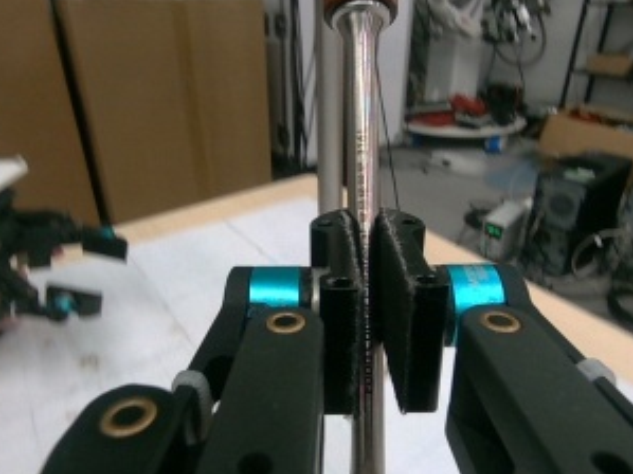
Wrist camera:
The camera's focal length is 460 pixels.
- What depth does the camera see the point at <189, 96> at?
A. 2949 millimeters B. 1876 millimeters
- B
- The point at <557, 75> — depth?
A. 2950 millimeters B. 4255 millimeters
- A
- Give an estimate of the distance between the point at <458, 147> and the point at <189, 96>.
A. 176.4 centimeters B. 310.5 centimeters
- A
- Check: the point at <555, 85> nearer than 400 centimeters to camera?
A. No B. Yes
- B
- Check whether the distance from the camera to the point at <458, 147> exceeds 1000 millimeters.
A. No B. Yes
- B
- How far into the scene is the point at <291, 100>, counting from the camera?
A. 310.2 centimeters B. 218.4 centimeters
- B
